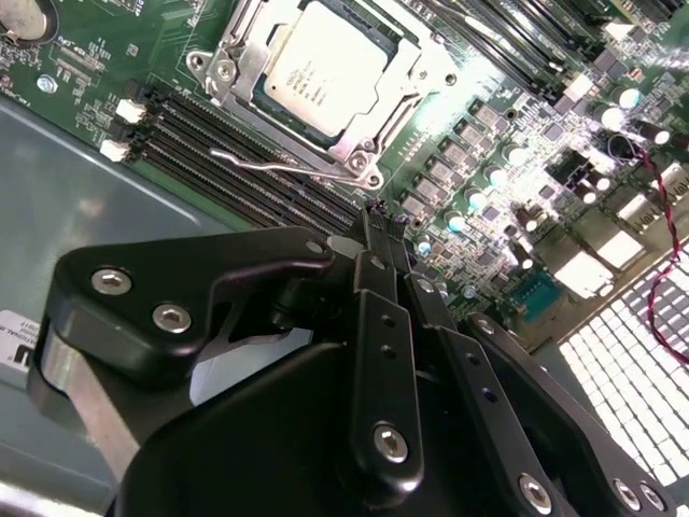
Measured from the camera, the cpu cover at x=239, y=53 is 17.5cm away.
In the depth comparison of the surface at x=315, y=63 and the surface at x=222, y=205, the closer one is the surface at x=315, y=63.
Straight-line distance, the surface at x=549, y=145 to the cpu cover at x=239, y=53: 14.4cm.
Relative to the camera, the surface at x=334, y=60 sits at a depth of 17.4cm.
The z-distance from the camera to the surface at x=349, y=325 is 9.5cm.
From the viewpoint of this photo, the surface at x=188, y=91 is 18.8cm away.
